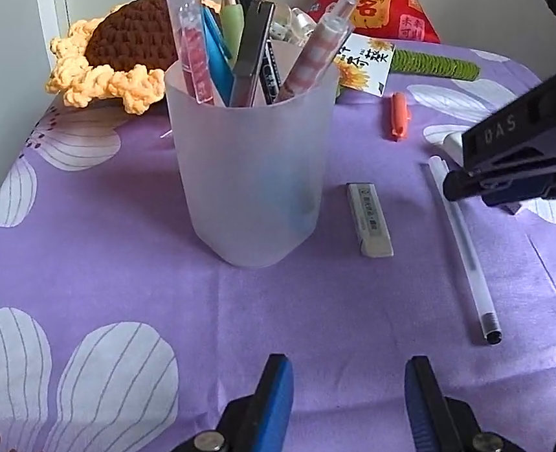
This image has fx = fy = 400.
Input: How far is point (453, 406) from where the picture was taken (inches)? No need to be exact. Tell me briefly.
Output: Approximately 3 inches.
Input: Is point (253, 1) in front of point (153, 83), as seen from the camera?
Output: Yes.
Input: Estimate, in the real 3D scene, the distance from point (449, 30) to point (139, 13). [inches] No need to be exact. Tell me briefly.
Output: They're about 23 inches apart.
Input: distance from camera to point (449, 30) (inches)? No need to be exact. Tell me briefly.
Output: The camera is 25 inches from point (449, 30).
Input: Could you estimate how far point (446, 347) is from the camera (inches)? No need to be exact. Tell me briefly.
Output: Somewhere near 7 inches.
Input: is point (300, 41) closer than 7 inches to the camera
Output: No.
